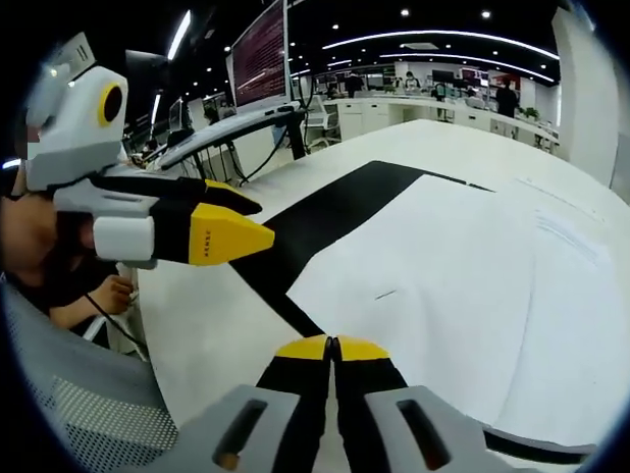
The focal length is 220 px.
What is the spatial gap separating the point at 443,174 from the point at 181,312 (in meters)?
0.408

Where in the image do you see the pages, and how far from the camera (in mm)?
(472, 270), 141 mm

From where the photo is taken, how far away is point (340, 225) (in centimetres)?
23.3

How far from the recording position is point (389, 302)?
141 mm

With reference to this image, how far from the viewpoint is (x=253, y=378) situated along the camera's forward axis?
0.117 m

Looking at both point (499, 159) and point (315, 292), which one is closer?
point (315, 292)

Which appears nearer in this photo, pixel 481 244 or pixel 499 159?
pixel 481 244

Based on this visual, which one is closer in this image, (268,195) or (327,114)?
(268,195)

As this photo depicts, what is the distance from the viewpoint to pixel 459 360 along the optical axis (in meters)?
0.090

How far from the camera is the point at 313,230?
0.770 feet

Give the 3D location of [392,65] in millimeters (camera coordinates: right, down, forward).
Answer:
(1902, -4437, 3959)

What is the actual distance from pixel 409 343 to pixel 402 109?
2.901 meters

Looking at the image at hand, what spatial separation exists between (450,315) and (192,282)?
0.793 ft

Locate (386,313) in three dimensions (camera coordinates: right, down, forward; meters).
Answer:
(0.048, 0.052, 0.134)

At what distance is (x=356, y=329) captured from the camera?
130 millimetres

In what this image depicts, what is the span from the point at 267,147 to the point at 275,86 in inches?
63.79

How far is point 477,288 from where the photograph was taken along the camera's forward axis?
12.5 centimetres

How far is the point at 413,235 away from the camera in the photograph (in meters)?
0.193
